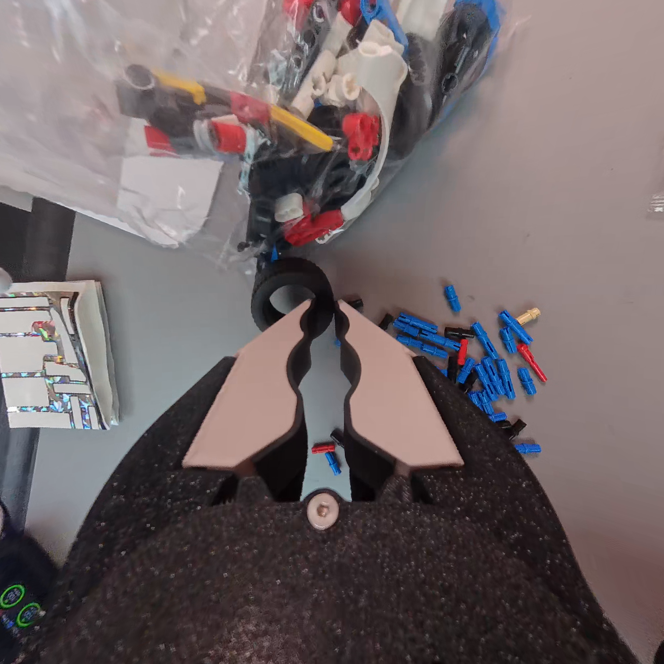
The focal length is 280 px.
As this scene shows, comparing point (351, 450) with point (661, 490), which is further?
point (661, 490)

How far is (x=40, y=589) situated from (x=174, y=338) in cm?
22.3

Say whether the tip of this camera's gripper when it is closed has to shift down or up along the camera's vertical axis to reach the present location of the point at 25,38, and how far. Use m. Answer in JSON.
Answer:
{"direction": "up", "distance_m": 0.041}

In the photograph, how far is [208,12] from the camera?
78mm

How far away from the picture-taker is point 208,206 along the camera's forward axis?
17.3 centimetres

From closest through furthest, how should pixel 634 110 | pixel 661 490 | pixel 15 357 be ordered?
pixel 634 110 < pixel 661 490 < pixel 15 357

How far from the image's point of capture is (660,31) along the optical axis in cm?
13.7

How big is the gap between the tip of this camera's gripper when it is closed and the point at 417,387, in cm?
8.0

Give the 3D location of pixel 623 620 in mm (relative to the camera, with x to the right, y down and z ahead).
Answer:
(186, 184, 178)

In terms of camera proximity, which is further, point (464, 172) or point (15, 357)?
point (15, 357)

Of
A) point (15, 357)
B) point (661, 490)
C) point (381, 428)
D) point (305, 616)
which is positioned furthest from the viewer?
point (15, 357)

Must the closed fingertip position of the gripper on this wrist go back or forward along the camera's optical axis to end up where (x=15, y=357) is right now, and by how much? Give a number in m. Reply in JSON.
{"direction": "forward", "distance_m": 0.040}

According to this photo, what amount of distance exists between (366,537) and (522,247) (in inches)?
6.75

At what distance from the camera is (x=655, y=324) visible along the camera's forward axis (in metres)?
0.15

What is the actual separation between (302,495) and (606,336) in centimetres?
21.2

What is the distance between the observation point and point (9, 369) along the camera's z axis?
0.20 meters

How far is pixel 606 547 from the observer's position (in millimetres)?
173

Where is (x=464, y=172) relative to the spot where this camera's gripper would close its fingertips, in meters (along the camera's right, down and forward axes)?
(0.075, -0.075, 0.004)

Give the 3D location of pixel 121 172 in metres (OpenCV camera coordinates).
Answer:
(-0.130, -0.099, 0.173)

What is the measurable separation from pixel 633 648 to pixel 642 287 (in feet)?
0.76

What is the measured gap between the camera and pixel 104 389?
0.19m

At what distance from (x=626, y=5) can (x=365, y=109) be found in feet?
0.50

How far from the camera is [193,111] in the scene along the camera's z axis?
78 mm

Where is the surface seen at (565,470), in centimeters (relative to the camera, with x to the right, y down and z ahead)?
(14.3, 8.5, 17.0)

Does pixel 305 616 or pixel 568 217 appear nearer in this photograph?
pixel 305 616

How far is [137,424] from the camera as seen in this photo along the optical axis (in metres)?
0.20

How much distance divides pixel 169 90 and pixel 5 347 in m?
0.23
